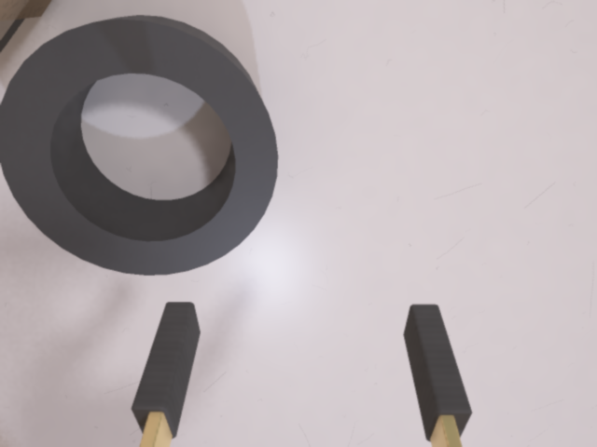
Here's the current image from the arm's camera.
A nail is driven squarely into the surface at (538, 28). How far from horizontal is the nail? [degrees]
90
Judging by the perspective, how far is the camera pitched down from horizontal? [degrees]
61
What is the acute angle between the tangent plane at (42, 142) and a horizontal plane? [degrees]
0
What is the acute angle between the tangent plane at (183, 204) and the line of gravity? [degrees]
0
